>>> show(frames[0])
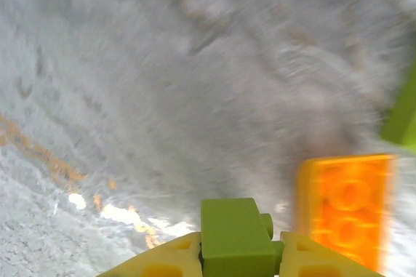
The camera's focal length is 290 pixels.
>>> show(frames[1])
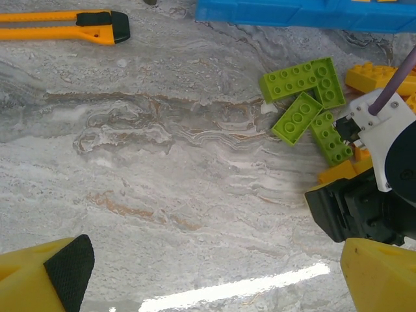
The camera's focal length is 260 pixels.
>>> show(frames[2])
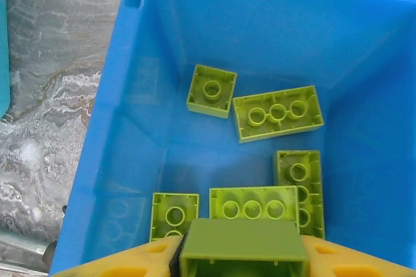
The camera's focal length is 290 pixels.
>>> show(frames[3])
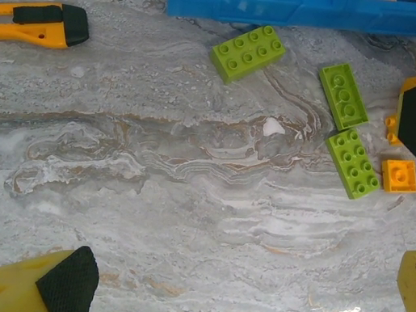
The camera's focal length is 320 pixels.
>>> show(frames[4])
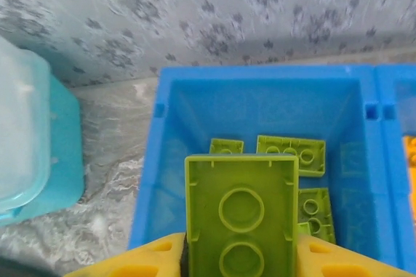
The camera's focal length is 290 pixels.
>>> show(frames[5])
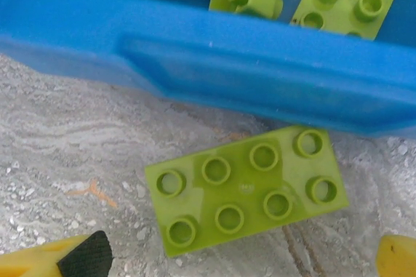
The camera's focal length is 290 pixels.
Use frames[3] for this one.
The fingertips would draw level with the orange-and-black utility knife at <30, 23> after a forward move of 202 mm.
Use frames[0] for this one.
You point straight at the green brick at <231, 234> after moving 2 mm to the left and 15 mm up.
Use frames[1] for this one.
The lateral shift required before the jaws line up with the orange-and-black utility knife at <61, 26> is 165 mm to the left.
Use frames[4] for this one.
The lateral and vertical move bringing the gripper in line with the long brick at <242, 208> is 1 mm to the right and 19 mm up.
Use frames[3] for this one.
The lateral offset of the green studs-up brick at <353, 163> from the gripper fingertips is 106 mm to the right.
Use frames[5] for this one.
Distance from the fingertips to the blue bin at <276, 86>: 55 mm.
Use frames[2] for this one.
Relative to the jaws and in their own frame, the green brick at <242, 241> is 0 mm to the right, 16 mm up and 13 mm back.
